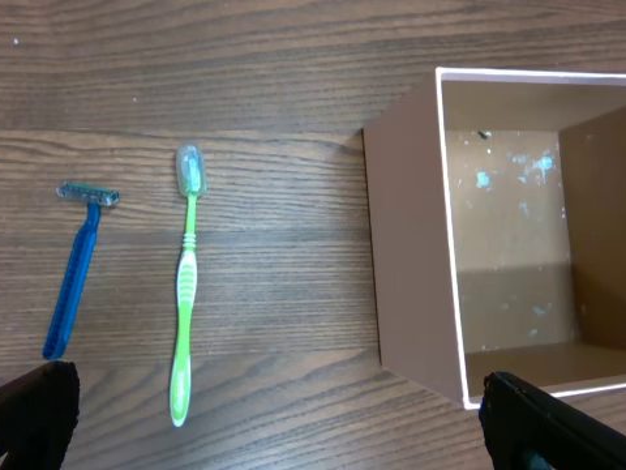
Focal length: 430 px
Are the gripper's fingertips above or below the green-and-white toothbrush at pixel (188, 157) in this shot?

below

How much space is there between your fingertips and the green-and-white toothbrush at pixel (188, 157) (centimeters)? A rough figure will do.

21 cm

